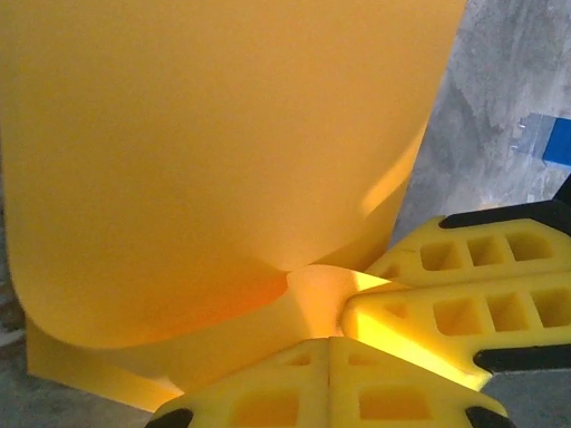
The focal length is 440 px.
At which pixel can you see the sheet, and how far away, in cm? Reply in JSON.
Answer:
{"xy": [213, 97], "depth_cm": 6.9}

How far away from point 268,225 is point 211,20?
41 millimetres

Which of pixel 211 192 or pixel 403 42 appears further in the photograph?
pixel 403 42

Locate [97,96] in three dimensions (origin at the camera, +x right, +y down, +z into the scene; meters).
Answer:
(-0.023, -0.015, 0.056)

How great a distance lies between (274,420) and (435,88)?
99 mm

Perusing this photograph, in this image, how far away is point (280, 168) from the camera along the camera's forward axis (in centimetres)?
8.6

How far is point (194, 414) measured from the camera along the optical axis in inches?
2.54

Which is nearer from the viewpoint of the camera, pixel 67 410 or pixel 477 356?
pixel 67 410

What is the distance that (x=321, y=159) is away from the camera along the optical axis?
0.095 metres

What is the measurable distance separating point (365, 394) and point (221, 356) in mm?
31

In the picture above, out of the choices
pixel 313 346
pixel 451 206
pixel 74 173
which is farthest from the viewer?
pixel 451 206

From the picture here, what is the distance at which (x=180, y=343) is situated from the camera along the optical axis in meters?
0.080

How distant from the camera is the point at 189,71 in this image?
0.210ft

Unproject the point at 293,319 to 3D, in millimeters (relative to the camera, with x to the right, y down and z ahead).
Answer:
(2, 24, 102)

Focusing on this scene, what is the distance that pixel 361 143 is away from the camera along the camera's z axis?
10.5 centimetres

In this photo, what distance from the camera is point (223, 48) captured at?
0.067 metres

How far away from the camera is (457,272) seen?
11.4 centimetres

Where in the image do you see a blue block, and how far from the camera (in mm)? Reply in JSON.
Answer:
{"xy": [559, 139], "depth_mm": 292}

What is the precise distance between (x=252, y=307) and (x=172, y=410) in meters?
0.031
